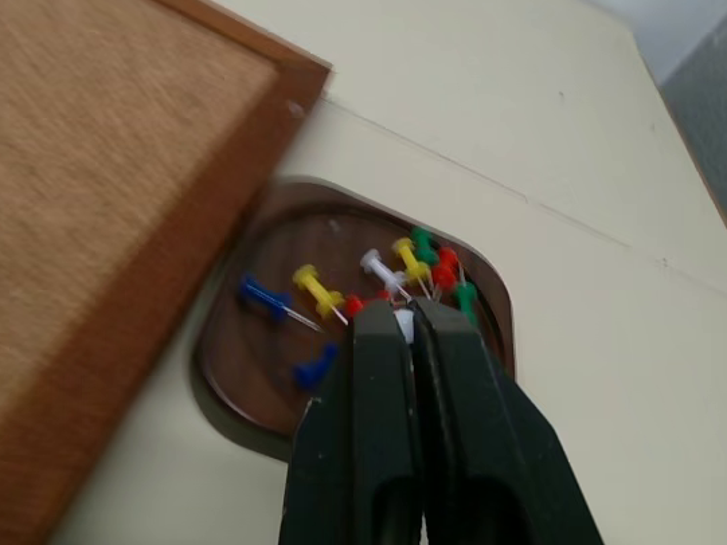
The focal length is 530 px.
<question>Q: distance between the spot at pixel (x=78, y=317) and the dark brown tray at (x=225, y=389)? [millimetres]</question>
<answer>36 millimetres</answer>
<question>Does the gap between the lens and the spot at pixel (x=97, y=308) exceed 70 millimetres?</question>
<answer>Yes</answer>
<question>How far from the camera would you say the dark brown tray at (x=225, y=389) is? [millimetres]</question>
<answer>122 millimetres</answer>
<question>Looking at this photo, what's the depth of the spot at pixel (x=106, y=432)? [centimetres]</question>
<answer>10.2 centimetres</answer>
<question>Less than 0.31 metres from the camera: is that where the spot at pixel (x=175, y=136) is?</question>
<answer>Yes</answer>
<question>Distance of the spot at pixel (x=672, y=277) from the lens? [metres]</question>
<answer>0.279 metres</answer>
